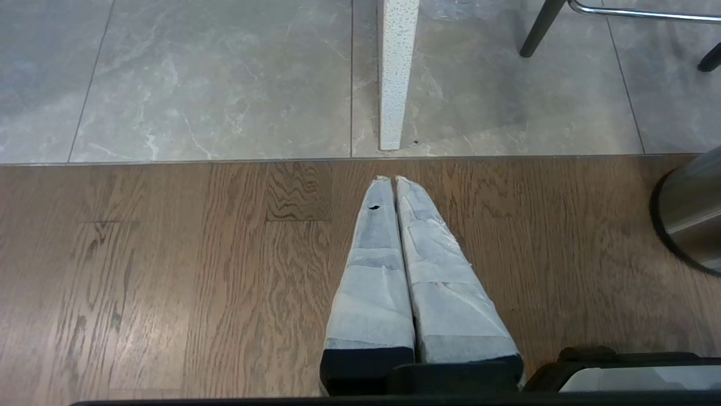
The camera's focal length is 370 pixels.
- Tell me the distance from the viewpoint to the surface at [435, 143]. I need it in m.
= 0.783
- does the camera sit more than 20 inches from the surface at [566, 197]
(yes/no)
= yes
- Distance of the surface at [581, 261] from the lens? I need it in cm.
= 69.5
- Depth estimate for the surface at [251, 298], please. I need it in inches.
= 27.2
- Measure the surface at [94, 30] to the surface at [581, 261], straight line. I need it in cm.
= 124.4
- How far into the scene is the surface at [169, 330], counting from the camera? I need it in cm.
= 67.7
